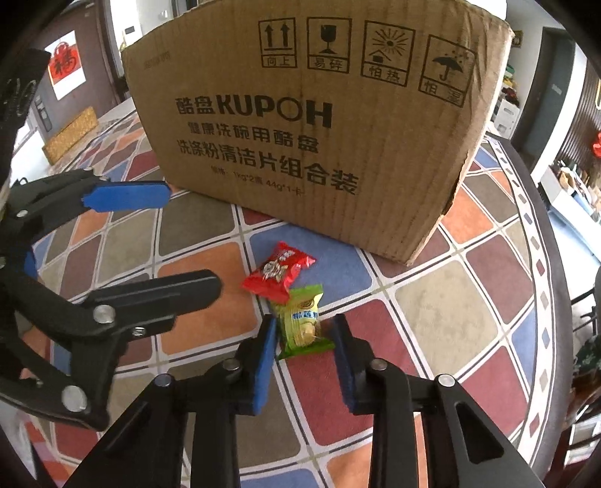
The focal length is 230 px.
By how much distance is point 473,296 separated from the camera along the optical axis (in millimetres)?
132

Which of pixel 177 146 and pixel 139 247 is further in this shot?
pixel 139 247

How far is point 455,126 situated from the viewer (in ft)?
0.200

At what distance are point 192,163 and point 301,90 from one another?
113 mm

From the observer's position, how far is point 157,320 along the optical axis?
63 millimetres

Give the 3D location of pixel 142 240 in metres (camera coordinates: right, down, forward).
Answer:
(-0.141, -0.016, 0.167)

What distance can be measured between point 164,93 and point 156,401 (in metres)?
0.166

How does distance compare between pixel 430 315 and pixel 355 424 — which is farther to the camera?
pixel 430 315

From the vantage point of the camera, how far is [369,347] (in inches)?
3.52

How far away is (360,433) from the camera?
0.094 m

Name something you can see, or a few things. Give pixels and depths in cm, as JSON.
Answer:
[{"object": "red packet", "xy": [280, 272], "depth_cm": 13.2}, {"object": "patterned tablecloth", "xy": [443, 300], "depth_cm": 13.3}, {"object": "tall cardboard box", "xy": [319, 131], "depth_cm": 9.2}, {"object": "green packet", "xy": [302, 323], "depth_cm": 11.2}]

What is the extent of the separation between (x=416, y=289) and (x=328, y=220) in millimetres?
73

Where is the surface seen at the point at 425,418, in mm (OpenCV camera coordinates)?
(44, 58, 60)

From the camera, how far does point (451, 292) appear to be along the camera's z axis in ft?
0.444

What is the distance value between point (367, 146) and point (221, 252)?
11.9 cm

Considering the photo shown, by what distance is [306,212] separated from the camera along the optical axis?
0.144m

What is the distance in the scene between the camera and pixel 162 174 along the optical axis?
21.9 centimetres

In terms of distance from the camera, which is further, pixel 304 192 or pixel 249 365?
pixel 304 192
